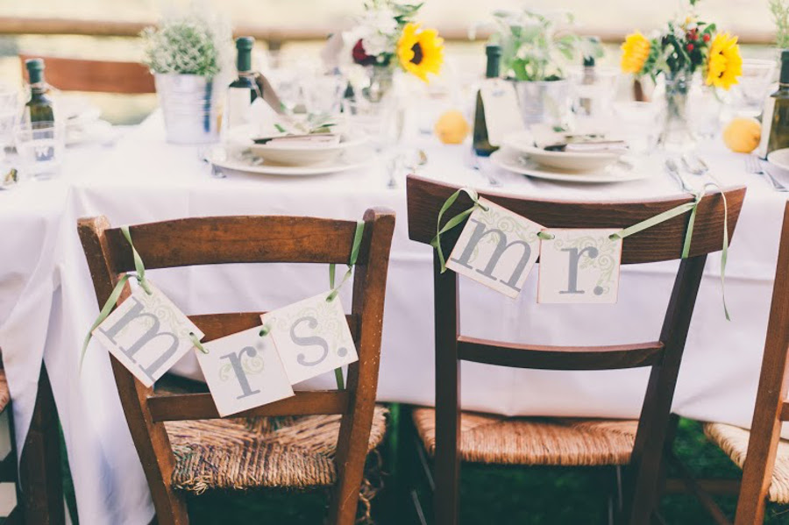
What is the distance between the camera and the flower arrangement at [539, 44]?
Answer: Roughly 2.59 m.
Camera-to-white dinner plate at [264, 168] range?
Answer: Around 2.35 m.
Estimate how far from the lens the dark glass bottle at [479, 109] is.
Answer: 2.58 m, roughly.
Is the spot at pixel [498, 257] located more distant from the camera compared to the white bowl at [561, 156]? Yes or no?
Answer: No
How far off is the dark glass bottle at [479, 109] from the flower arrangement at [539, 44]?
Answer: Roughly 0.18 m.
